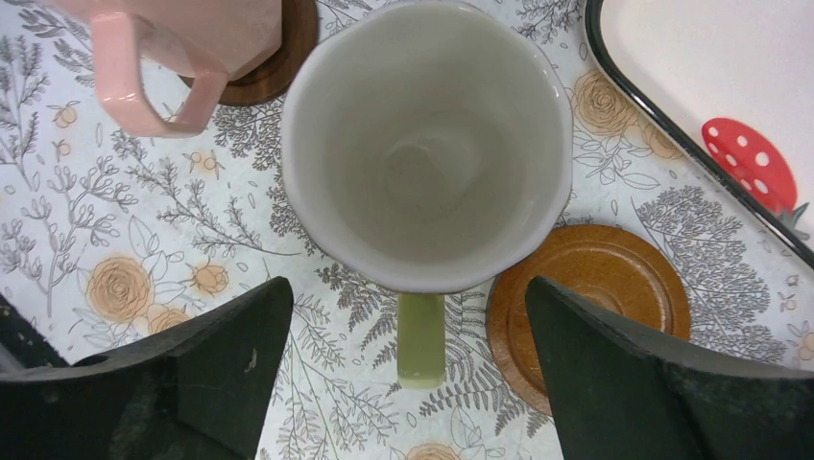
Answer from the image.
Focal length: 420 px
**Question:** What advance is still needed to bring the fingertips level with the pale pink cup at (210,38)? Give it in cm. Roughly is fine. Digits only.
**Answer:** 9

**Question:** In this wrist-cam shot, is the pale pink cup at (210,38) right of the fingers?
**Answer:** no

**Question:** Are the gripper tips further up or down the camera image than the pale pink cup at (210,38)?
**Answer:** down

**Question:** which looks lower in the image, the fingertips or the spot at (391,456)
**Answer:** the spot at (391,456)

